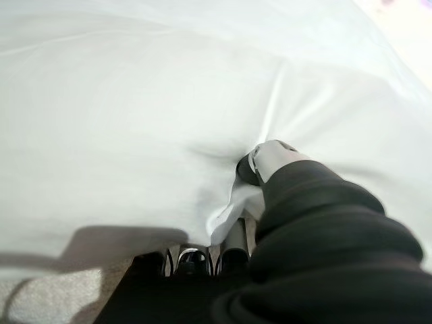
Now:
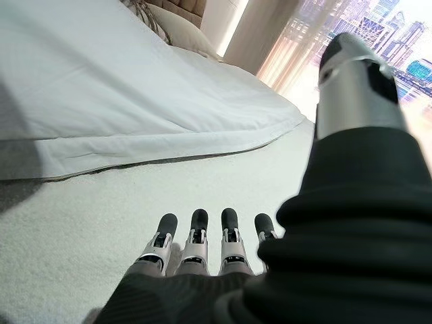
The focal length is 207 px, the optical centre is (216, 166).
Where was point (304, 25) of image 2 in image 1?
out of view
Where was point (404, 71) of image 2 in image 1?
out of view
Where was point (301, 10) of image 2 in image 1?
out of view
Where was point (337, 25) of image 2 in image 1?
out of view
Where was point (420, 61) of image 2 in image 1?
out of view
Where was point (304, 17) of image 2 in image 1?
out of view
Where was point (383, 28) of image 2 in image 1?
out of view
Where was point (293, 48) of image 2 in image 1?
out of view
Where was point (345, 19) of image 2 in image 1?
out of view
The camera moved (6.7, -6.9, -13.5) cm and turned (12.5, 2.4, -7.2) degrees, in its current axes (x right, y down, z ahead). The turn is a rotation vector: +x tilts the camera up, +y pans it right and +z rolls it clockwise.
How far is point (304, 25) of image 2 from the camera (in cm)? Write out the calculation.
In image 1: out of view, so can't triangulate
Depth ≈ 203.1 cm
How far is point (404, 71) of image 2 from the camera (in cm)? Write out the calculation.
In image 1: out of view, so can't triangulate
Depth ≈ 172.6 cm
